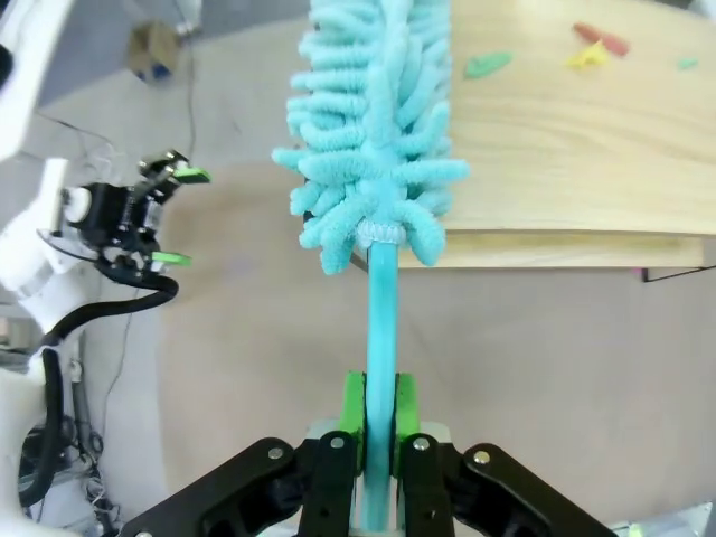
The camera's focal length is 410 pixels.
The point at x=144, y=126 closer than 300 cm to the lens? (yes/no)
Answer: yes
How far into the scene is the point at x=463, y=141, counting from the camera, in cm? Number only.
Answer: 38.9
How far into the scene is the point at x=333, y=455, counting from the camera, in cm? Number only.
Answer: 10.6
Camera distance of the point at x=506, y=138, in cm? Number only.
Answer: 37.7
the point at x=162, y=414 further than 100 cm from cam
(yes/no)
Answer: no
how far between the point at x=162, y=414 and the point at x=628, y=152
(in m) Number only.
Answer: 0.826
